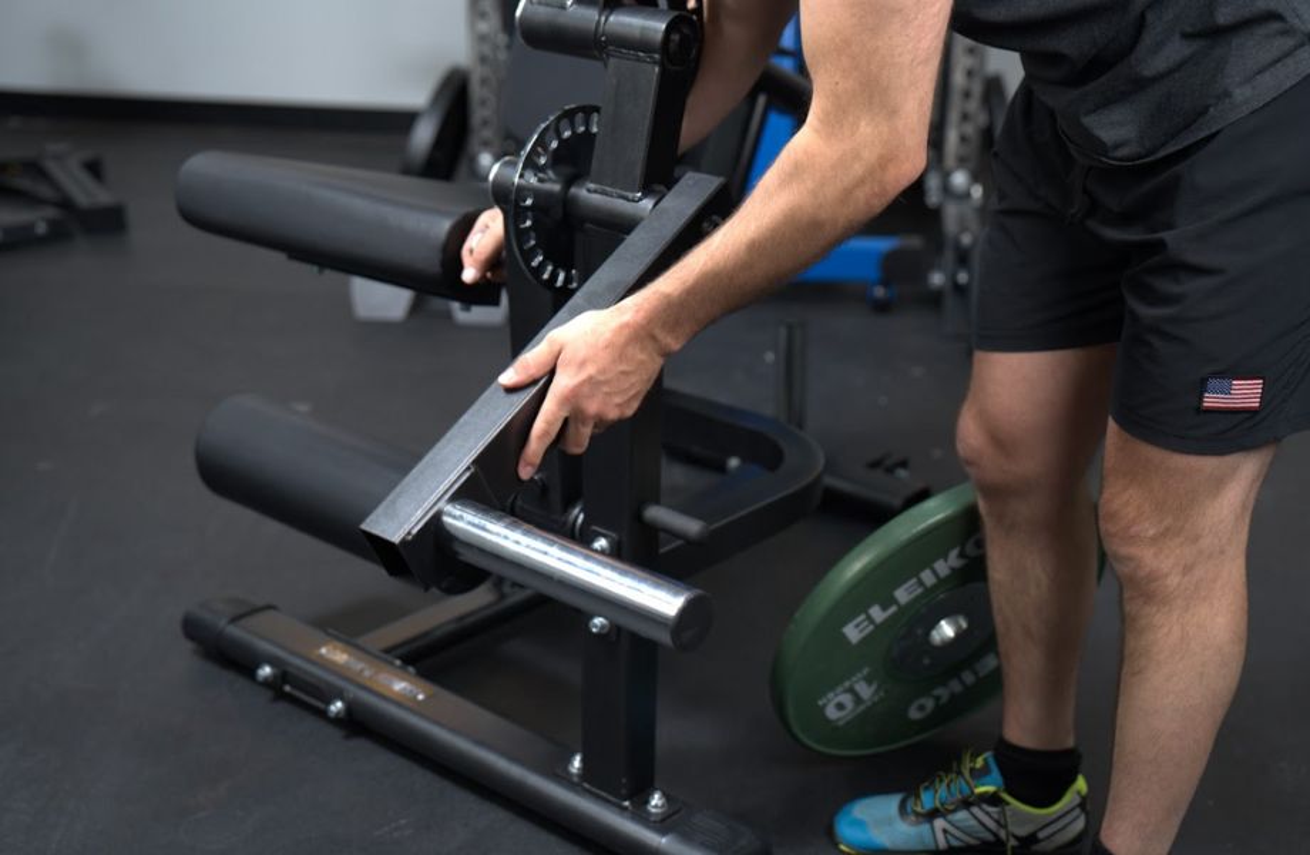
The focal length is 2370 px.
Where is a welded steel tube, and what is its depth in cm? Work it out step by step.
Location: (578, 577)
Opposite edges: (442, 517), (706, 629)
Size in the image = √((706 − 442)² + (629 − 517)²) = 287 px
Physical size ≈ 27.5 cm
Distance = focal length × physical size / size in the image = 2370 × 27.5 / 287 = 227.1 cm
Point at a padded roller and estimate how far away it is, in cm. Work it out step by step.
Location: (339, 217)
Opposite edges: (180, 180), (499, 288)
Size in the image = √((499 − 180)² + (288 − 180)²) = 337 px
Physical size ≈ 42.6 cm
Distance = focal length × physical size / size in the image = 2370 × 42.6 / 337 = 299.6 cm
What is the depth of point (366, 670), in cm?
321.1
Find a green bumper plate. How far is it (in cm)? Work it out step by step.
Location: (892, 634)
Opposite edges: (815, 748), (977, 509)
Size in the image = √((977 − 815)² + (748 − 509)²) = 289 px
Physical size ≈ 36.3 cm
Distance = focal length × physical size / size in the image = 2370 × 36.3 / 289 = 297.7 cm
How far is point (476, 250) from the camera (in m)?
2.826
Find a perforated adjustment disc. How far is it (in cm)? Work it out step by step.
Location: (550, 193)
Opposite edges: (537, 281), (567, 107)
Size in the image = √((567 − 537)² + (281 − 107)²) = 177 px
Physical size ≈ 19.5 cm
Distance = focal length × physical size / size in the image = 2370 × 19.5 / 177 = 261.1 cm
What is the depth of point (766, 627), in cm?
350.5
